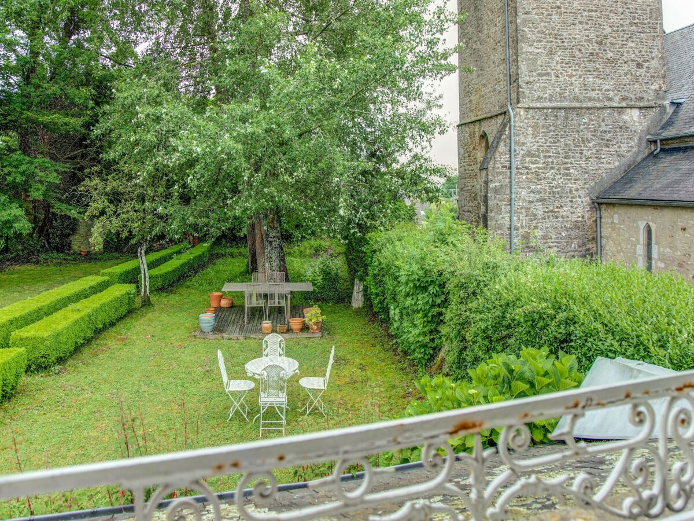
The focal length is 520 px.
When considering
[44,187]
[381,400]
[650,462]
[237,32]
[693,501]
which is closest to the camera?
[693,501]

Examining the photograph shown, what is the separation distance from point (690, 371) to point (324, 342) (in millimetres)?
10943

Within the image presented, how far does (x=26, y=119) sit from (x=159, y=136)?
9896 millimetres

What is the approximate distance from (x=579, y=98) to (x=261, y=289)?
36.2 ft

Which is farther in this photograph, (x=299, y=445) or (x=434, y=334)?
(x=434, y=334)

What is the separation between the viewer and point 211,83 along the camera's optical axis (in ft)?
49.4

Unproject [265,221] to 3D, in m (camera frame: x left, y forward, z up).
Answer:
(2.49, 15.95, 1.19)

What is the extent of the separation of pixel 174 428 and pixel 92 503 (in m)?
2.53

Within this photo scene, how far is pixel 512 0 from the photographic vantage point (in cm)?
1562

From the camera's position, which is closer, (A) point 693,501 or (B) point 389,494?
(B) point 389,494

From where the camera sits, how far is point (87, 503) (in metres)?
5.50

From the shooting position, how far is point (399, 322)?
1151 centimetres

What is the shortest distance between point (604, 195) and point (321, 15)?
34.3 feet

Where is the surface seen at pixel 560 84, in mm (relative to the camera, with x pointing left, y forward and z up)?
(-6375, 15633, 5254)

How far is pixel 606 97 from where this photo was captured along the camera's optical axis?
15.8 m

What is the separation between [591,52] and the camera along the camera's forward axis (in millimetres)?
15688

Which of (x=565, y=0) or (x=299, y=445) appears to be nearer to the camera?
(x=299, y=445)

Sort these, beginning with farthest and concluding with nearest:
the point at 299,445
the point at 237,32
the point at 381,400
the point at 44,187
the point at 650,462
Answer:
the point at 44,187 > the point at 237,32 > the point at 381,400 > the point at 650,462 > the point at 299,445

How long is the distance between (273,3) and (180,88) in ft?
13.6

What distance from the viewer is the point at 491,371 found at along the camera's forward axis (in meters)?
5.35

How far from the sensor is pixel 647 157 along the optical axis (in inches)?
623

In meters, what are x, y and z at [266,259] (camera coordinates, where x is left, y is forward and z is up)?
(2.59, 16.80, 0.05)

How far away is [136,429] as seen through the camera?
26.6 ft
